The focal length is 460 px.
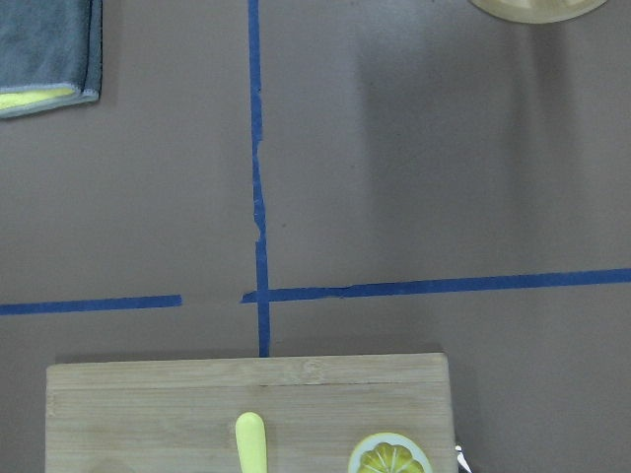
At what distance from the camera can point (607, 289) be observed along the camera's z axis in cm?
32.9

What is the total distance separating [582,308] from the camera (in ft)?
1.09

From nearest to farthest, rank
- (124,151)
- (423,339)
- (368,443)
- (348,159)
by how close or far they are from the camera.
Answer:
(368,443), (423,339), (348,159), (124,151)

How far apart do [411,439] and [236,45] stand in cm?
35.4

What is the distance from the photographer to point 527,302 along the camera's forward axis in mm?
338

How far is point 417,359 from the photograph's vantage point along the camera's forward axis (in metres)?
0.33

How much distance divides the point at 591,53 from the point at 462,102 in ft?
0.33

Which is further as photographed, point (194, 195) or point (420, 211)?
point (194, 195)

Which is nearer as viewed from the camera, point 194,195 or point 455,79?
point 455,79

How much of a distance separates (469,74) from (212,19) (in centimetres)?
23.2

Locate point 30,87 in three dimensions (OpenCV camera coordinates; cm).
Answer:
(-26.5, -13.7, 42.0)

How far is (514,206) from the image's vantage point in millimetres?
347

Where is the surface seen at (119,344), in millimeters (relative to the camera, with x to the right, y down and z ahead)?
(-171, 95, 396)

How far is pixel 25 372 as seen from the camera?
1.343 ft

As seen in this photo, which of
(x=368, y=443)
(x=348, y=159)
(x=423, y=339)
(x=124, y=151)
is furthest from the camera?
(x=124, y=151)

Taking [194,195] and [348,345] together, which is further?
[194,195]

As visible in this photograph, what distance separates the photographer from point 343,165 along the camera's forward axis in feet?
1.23

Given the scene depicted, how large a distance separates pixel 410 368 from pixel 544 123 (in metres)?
0.21

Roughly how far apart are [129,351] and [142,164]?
16.5cm

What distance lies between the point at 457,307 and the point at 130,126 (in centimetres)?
32.5

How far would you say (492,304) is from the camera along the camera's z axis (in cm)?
34.3

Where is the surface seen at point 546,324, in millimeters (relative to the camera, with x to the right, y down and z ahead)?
(169, 66, 334)

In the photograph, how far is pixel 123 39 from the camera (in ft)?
1.41
